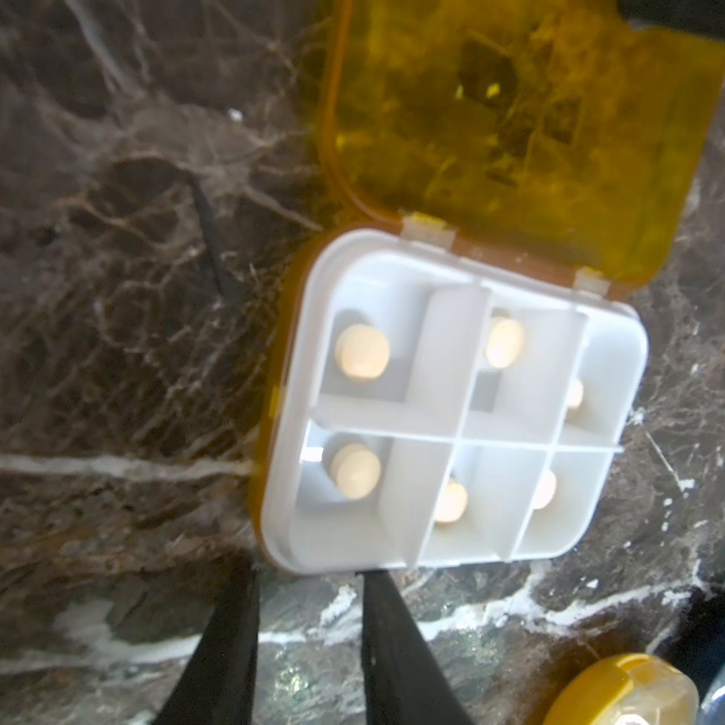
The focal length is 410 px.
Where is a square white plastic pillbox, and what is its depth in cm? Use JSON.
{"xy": [440, 424], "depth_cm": 8.6}
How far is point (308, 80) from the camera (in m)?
0.077
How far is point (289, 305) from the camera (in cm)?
8.4
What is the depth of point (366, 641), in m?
0.088
